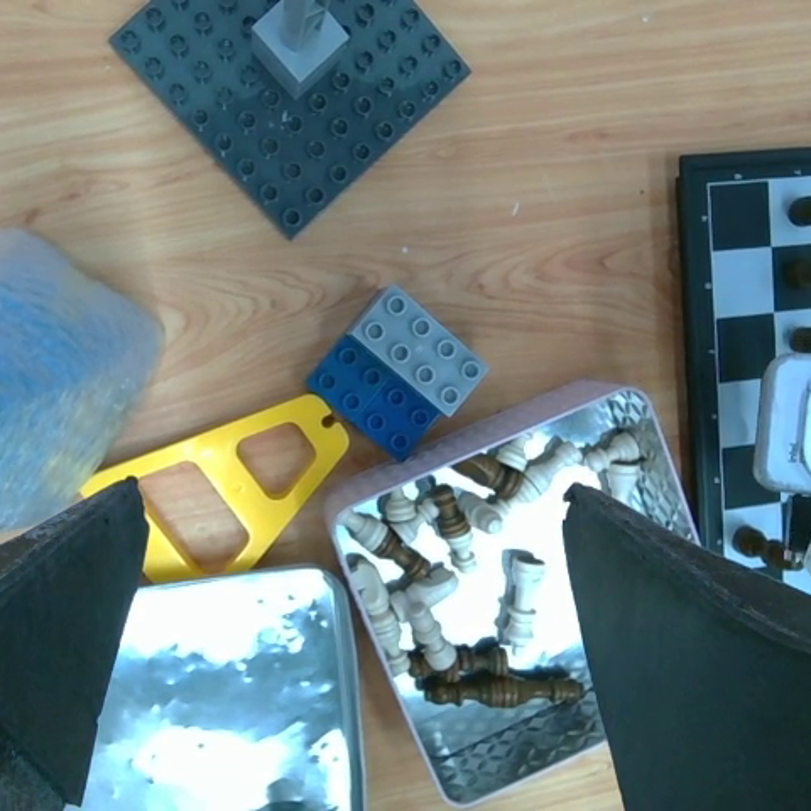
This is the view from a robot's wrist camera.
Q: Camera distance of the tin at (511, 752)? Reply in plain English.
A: Looking through the camera, the tin at (511, 752) is about 39.7 centimeters away.
